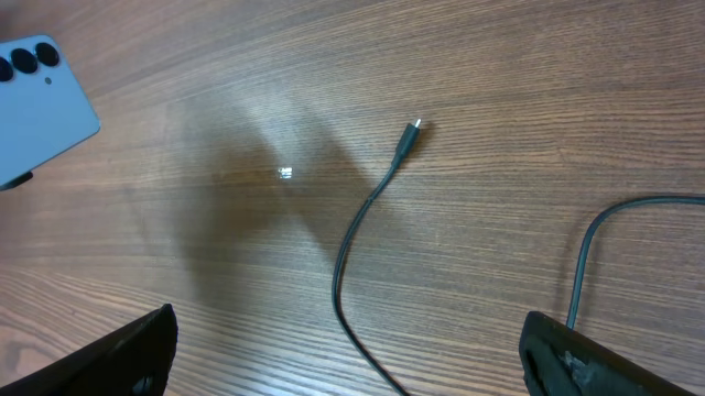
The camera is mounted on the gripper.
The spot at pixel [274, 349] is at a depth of 31.0 centimetres.
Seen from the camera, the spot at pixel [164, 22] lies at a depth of 45.1 centimetres.
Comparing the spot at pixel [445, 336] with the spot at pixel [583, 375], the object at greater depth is the spot at pixel [445, 336].
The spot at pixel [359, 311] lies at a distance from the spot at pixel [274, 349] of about 9.1 centimetres.
